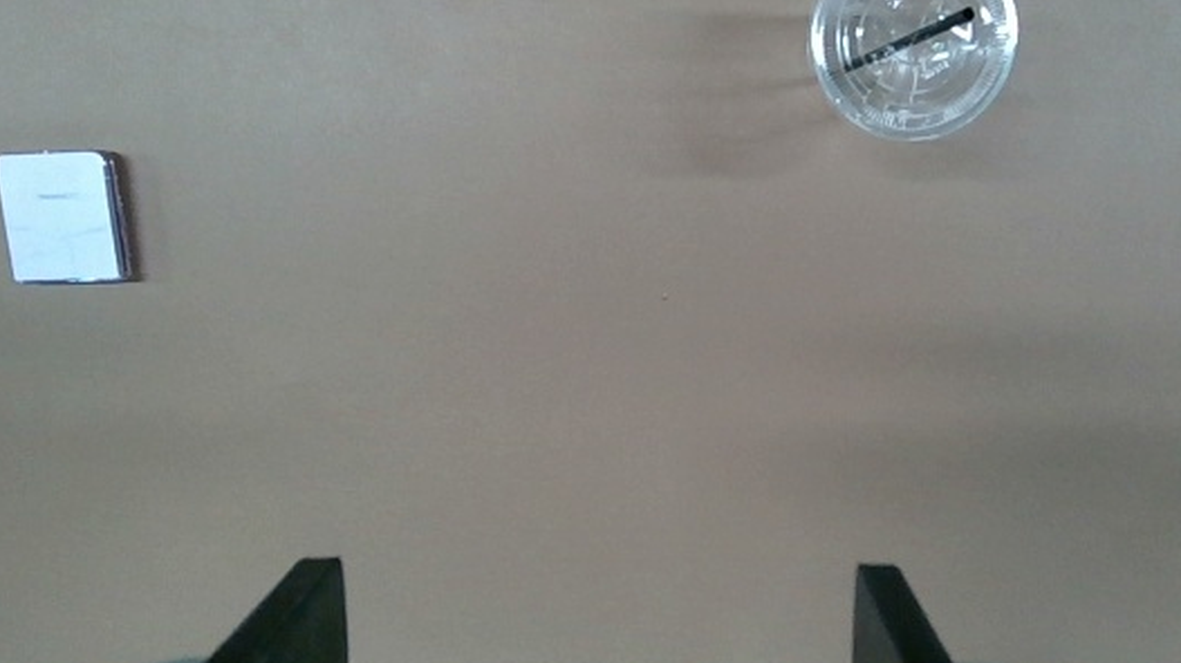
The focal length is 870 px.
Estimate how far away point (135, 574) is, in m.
0.618
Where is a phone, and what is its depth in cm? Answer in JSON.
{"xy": [61, 218], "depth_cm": 56.1}
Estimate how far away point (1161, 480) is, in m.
0.590
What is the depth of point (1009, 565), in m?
0.603
